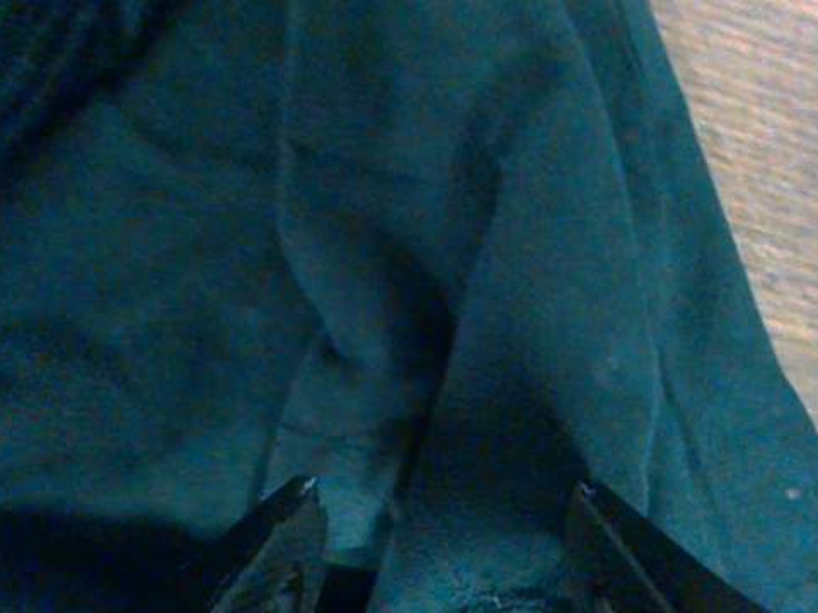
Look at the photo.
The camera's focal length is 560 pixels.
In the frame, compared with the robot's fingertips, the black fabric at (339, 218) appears higher.
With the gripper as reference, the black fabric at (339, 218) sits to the left.
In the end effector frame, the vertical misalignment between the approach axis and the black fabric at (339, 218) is 0.041 meters up.
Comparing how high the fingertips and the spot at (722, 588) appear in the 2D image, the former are higher.
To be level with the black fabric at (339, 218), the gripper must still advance 0.034 meters.
